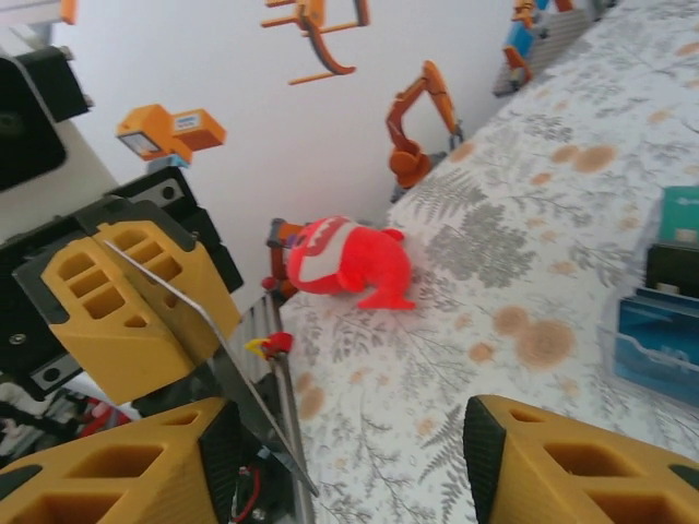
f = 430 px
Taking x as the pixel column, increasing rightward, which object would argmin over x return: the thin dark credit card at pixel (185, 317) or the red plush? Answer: the thin dark credit card
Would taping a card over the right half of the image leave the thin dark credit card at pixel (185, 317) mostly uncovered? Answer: yes
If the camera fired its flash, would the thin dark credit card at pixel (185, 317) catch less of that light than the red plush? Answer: no
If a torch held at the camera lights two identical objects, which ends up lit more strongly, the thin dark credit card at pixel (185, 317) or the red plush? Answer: the thin dark credit card
